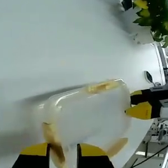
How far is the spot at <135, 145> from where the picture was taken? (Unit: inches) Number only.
16.2
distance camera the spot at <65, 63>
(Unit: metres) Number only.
0.222
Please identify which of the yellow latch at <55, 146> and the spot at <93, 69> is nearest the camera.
yellow latch at <55, 146>
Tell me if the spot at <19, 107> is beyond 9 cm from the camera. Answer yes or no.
Yes.
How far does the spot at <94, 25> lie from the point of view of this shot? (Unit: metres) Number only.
0.323
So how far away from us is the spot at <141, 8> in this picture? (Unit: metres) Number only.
0.372
